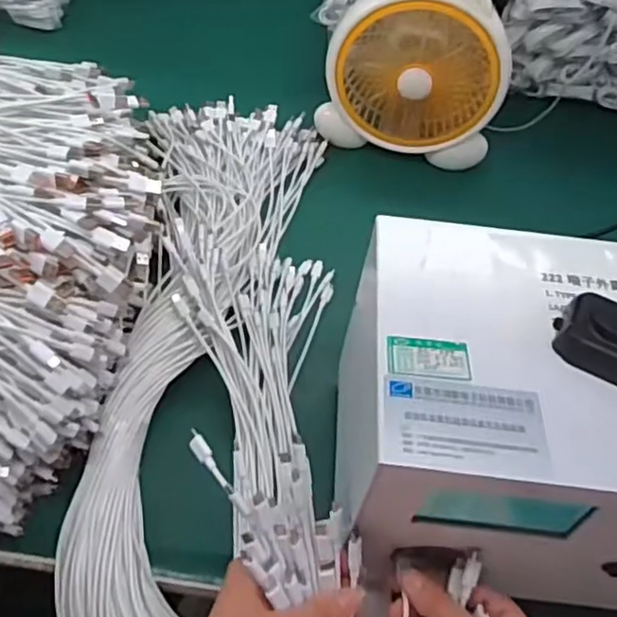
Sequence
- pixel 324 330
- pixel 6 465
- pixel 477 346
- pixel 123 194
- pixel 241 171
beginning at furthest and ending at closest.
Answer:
pixel 241 171 → pixel 324 330 → pixel 123 194 → pixel 6 465 → pixel 477 346

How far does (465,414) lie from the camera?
1.232 ft

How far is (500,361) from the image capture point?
1.306 ft

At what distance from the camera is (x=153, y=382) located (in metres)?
0.572

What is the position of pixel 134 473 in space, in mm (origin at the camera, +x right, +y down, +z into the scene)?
(-143, 130, 546)

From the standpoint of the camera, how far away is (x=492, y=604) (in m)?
0.455

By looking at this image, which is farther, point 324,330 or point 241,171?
point 241,171

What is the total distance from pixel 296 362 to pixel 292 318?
0.170ft

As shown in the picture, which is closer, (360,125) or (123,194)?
(123,194)

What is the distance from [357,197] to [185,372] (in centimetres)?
34.6

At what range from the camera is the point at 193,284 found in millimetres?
598

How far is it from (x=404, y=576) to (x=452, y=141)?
52.0cm

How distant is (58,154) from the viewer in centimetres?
52.7

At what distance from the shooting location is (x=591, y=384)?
398mm

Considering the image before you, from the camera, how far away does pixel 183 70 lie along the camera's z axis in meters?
0.898

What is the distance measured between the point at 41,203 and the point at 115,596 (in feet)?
0.982

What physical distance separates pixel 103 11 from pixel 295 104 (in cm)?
32.9

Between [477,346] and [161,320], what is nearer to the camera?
[477,346]

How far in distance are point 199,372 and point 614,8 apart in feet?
2.184

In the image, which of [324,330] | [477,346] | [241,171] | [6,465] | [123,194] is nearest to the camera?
[477,346]

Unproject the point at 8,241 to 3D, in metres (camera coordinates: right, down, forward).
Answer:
(-0.231, -0.054, 0.482)

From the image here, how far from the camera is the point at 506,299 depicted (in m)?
0.426

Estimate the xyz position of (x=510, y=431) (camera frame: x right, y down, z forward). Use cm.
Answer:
(11.2, 6.5, 37.3)
